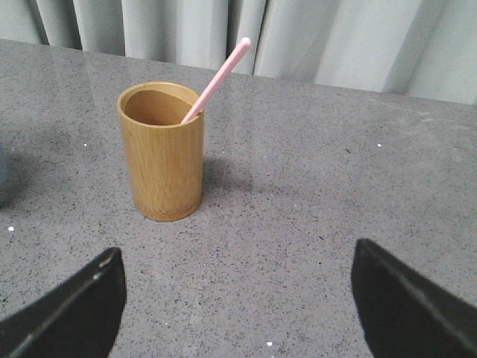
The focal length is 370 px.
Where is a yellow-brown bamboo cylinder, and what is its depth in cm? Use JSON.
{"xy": [162, 153], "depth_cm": 33.6}
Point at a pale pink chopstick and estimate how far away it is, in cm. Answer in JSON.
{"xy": [215, 78], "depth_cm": 30.4}
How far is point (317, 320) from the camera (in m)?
0.338
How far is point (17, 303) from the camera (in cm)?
32.5
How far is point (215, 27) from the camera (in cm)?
63.1
